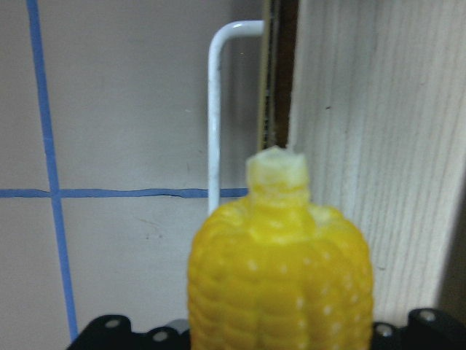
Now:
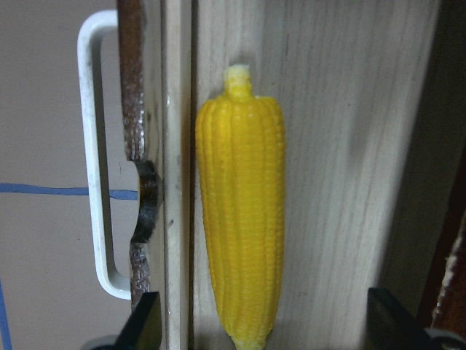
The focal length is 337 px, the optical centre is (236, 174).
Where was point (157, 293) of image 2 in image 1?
on the gripper
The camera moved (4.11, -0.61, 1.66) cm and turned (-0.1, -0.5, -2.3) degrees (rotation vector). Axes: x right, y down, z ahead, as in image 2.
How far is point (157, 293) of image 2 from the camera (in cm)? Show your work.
In image 1: it moves with the camera, so can't triangulate
Depth ≈ 14.3 cm
